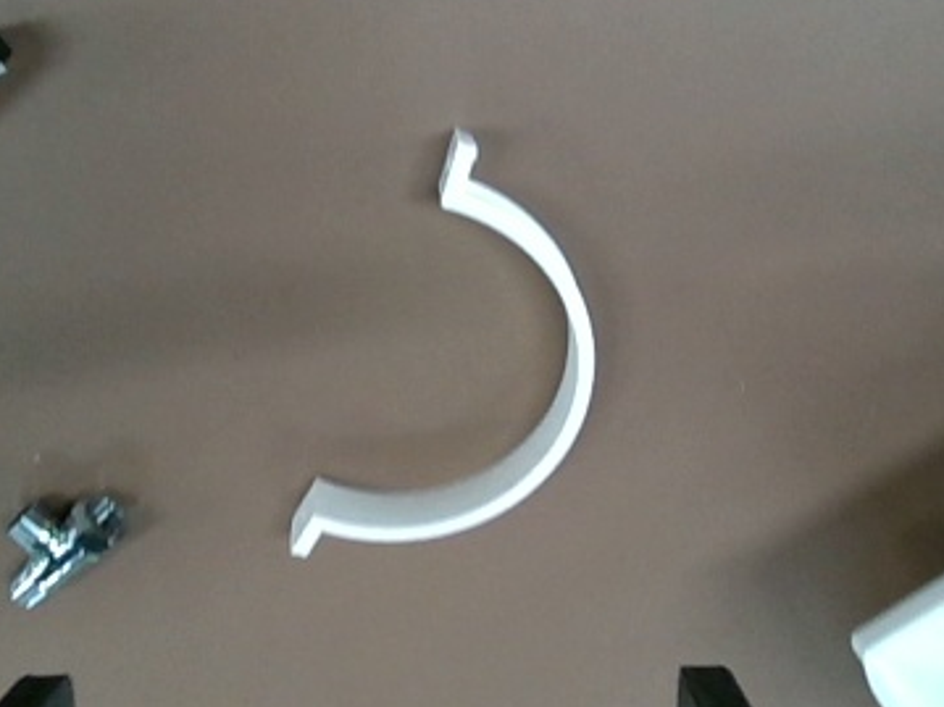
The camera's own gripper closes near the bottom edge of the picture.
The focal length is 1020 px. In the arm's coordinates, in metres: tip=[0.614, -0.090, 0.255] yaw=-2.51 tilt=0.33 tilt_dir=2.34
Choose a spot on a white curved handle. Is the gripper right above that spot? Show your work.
White curved handle: pixel (337, 508)
Spot straight below the gripper: (386, 204)
Error right in the picture ~ -0.028 m
Error up in the picture ~ -0.132 m
Picture right, in the arm's axes = (cos(yaw), sin(yaw)) = (cos(-2.51), sin(-2.51)) = (-0.807, -0.590)
Picture up, in the arm's axes = (-sin(yaw), cos(yaw)) = (0.590, -0.807)
Move = error right * picture right + error up * picture up = -0.028 * (-0.807, -0.590) + (-0.132) * (0.590, -0.807) = (-0.055, 0.123) m
New position = tip + move = (0.614, -0.090) + (-0.055, 0.123) = (0.559, 0.033) m
Length of the move = sqrt((-0.055)**2 + 0.123**2) = 0.135 m
Lined up (within 0.02 m)? 0.135 >= 0.02, so no
